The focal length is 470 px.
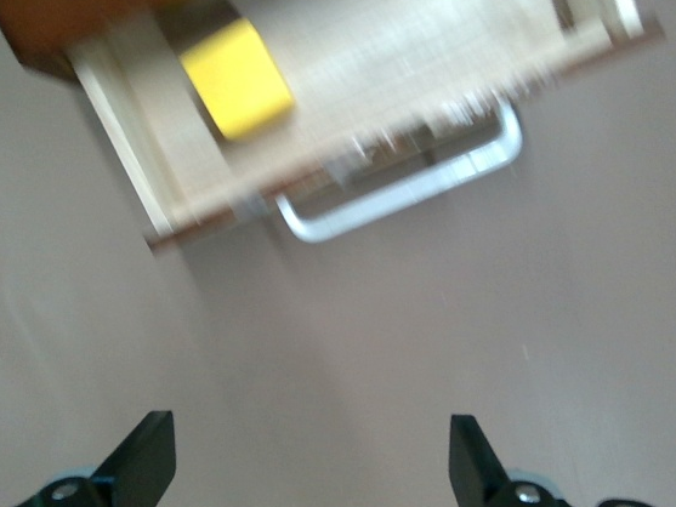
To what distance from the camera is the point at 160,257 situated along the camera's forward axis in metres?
0.480

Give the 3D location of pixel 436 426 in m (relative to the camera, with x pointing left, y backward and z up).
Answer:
(-0.105, -0.496, -0.184)

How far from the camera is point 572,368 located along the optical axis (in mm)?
480

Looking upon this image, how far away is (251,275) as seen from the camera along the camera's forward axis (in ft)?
1.572

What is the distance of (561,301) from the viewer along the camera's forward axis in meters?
0.470

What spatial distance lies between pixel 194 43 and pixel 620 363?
1.624 ft

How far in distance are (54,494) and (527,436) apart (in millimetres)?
492

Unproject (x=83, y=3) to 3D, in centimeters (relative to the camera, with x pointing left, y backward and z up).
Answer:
(13.3, -24.5, 13.0)

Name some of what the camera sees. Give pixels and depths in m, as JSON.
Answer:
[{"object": "handle", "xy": [405, 193], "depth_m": 0.309}, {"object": "yellow block", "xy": [237, 78], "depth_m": 0.288}]

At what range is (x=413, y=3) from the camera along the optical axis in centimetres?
32.2

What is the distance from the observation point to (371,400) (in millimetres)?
494

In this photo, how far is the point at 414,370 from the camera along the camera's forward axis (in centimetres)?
48.8

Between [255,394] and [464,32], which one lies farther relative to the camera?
[255,394]

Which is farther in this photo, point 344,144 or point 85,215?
point 85,215

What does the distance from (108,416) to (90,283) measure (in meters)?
0.148

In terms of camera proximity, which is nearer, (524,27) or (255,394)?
(524,27)

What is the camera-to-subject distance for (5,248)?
0.483m

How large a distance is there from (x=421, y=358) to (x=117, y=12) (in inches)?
15.42
